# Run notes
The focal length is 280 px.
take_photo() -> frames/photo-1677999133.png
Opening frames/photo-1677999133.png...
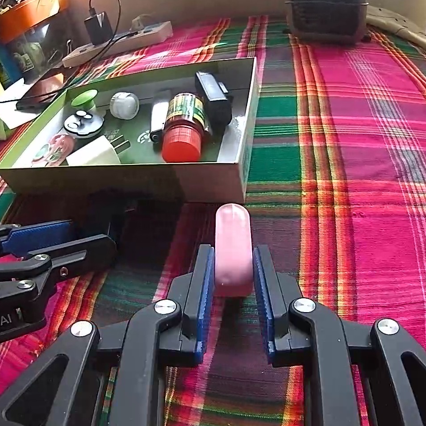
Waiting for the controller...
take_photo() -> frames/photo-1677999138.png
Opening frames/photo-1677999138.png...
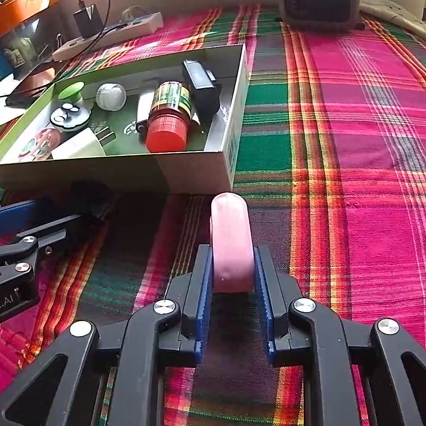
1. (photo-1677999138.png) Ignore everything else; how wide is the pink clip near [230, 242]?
Approximately 1.7 cm
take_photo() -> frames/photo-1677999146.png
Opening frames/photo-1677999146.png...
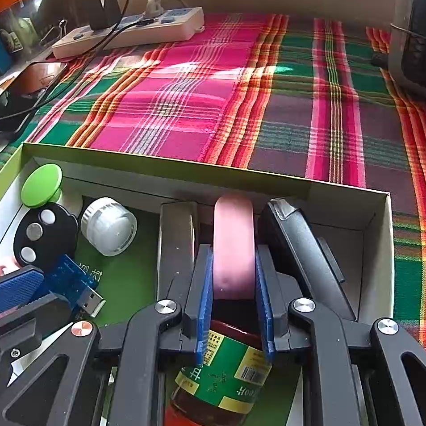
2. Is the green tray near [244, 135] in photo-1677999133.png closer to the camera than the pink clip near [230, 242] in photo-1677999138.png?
No
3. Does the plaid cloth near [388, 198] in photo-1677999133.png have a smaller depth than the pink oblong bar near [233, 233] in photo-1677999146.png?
No
